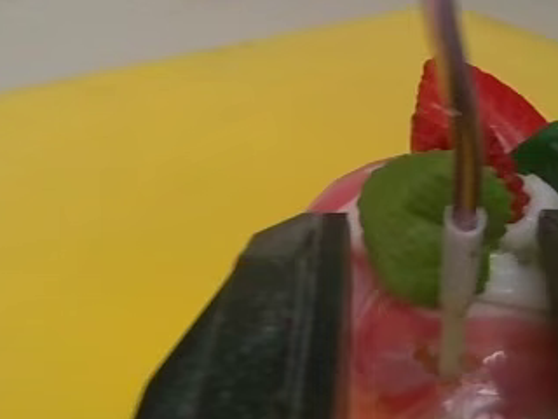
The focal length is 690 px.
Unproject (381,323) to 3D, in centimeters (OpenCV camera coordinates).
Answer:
(1.5, 1.6, 9.7)

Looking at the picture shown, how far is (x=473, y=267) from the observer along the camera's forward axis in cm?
8.8

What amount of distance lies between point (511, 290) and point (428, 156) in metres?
0.022

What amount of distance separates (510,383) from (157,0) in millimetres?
490

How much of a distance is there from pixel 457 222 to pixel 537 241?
1.4cm

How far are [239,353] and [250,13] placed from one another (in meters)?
0.482

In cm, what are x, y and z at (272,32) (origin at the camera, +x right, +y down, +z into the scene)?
(-0.3, -12.3, 48.3)

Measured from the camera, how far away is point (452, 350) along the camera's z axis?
0.300 ft

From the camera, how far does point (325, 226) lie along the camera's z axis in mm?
89

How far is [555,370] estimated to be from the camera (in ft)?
0.290

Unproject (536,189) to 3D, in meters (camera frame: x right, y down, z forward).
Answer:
(0.039, -0.003, 0.102)

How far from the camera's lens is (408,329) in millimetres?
95

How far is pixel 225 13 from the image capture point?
0.515 m

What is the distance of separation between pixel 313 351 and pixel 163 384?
14 millimetres

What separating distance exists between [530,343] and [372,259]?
25 mm

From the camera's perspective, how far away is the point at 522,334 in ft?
0.295

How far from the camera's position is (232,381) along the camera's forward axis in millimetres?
63

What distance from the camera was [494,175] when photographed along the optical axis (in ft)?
0.303
